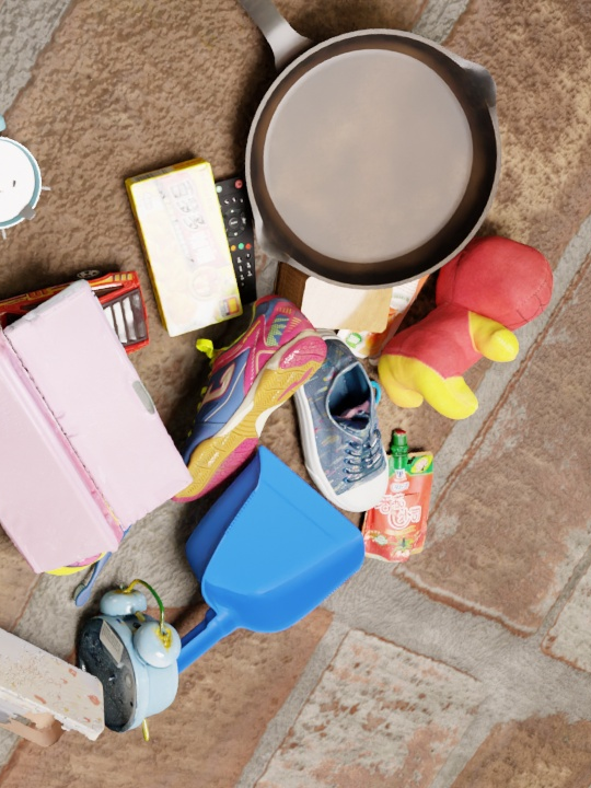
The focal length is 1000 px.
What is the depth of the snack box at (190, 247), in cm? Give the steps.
Endpoints: (166, 167), (208, 326)
Real span ~ 15.2 cm
Apparent span = sqrt((208 - 166)**2 + (326 - 167)**2) = 164 px
Distance from the camera = focal length * real span / apparent span = 1000 * 15.2 / 164 = 92.7 cm
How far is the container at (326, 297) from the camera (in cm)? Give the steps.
Endpoints: (275, 289), (388, 316)
Real span ~ 11.4 cm
Apparent span = sqrt((388 - 275)**2 + (316 - 289)**2) = 116 px
Distance from the camera = focal length * real span / apparent span = 1000 * 11.4 / 116 = 98.3 cm
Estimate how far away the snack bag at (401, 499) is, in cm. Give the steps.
Endpoints: (403, 430), (367, 556)
Real span ~ 15.0 cm
Apparent span = sqrt((403 - 367)**2 + (556 - 430)**2) = 131 px
Distance from the camera = focal length * real span / apparent span = 1000 * 15.0 / 131 = 114.5 cm
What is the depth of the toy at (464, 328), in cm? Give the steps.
Endpoints: (526, 244), (407, 408)
Real span ~ 20.8 cm
Apparent span = sqrt((526 - 407)**2 + (408 - 244)**2) = 203 px
Distance from the camera = focal length * real span / apparent span = 1000 * 20.8 / 203 = 102.5 cm
